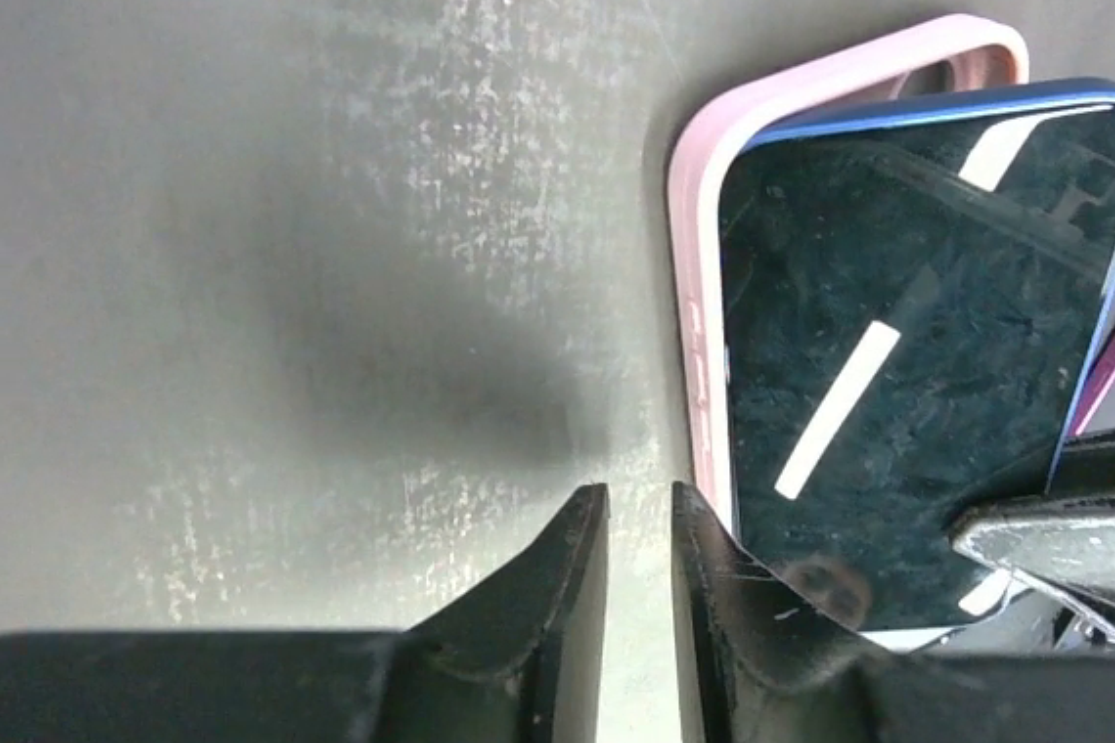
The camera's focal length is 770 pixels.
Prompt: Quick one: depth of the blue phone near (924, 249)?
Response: Approx. 134 millimetres.

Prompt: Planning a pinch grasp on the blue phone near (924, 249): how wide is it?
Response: Approx. 70 millimetres.

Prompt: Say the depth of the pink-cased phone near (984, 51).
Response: Approx. 142 millimetres.

